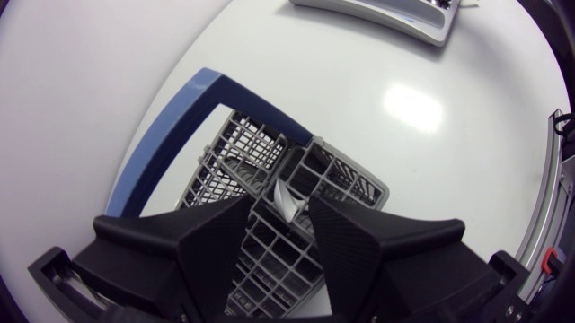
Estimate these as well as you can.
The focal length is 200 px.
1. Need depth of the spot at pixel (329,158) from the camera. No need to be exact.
Approx. 0.14 m
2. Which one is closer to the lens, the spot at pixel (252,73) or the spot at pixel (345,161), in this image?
The spot at pixel (345,161)
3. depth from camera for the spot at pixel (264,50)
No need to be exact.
Approx. 0.38 m
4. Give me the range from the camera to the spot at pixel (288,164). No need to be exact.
Approx. 0.14 m
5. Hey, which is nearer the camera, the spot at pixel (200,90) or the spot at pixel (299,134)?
The spot at pixel (200,90)
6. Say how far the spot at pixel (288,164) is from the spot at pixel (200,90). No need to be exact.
Approx. 0.09 m
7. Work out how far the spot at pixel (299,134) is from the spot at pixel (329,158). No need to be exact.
Approx. 0.03 m
